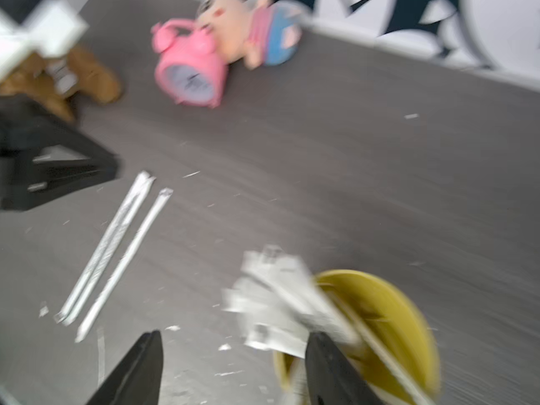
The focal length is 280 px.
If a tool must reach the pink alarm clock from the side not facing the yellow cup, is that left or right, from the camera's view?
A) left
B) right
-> A
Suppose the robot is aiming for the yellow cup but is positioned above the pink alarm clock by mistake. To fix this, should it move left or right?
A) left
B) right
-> B
